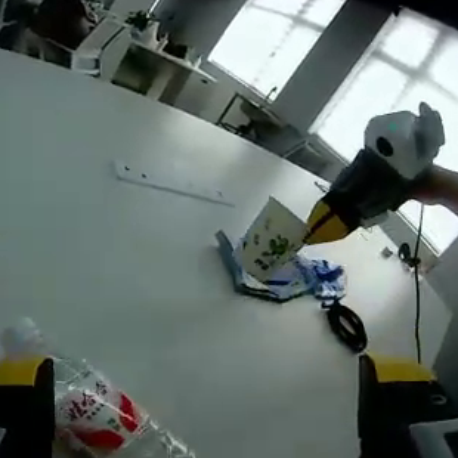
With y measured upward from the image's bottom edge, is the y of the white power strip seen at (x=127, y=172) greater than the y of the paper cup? yes
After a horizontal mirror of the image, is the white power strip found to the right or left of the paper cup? right
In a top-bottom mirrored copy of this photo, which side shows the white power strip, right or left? left
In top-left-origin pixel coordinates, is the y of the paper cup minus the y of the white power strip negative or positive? positive
